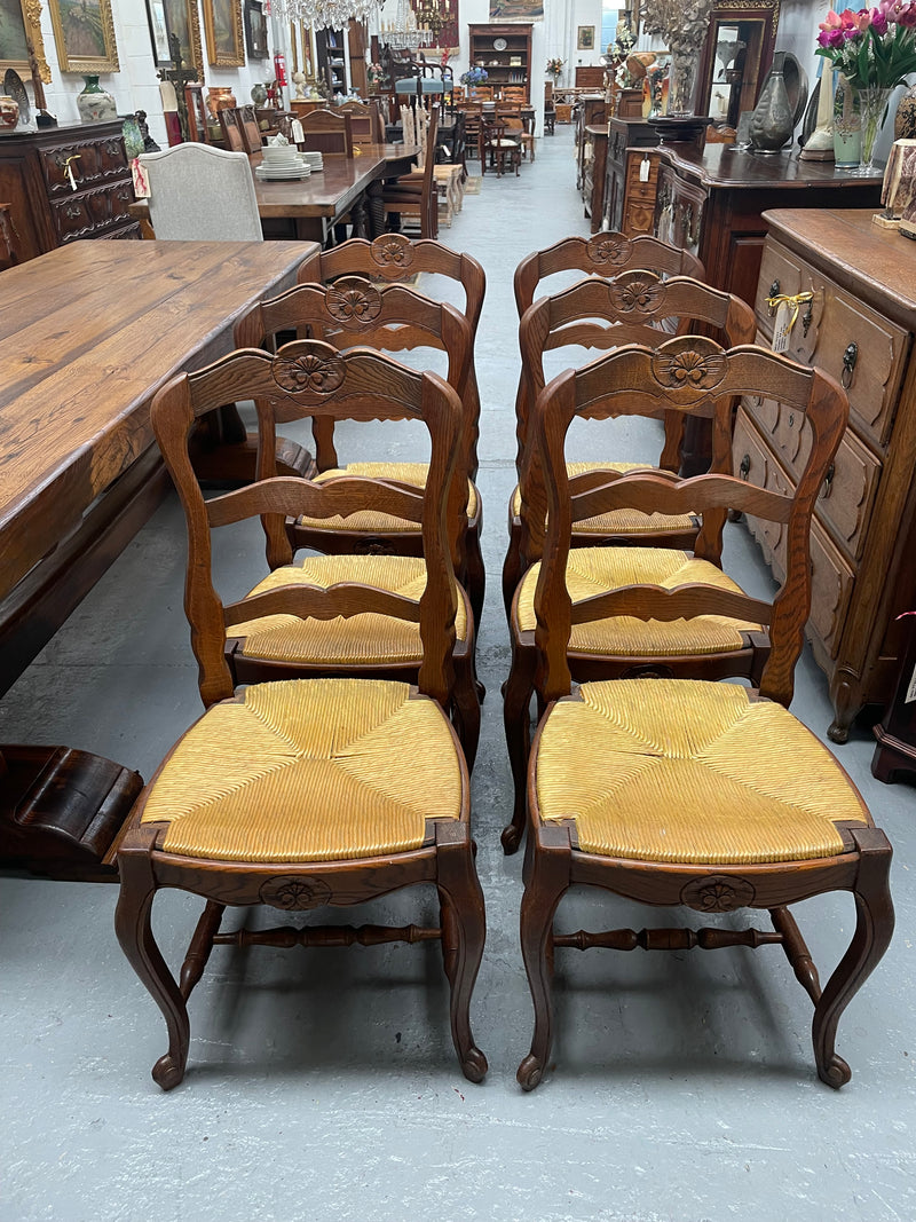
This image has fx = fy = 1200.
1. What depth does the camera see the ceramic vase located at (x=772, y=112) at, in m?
Maybe 3.849 m.
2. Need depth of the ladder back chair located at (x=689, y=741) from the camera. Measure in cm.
The camera is 183.1 cm from the ladder back chair located at (x=689, y=741).
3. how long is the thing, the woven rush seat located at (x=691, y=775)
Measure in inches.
Best guess, 19.1 in.
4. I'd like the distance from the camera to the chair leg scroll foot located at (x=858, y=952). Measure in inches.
Roughly 67.2 in.
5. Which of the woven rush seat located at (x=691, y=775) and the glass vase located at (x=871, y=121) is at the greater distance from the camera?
The glass vase lies farther out.
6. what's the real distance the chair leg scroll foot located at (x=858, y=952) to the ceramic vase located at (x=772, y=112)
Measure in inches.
The distance is about 118.8 in.
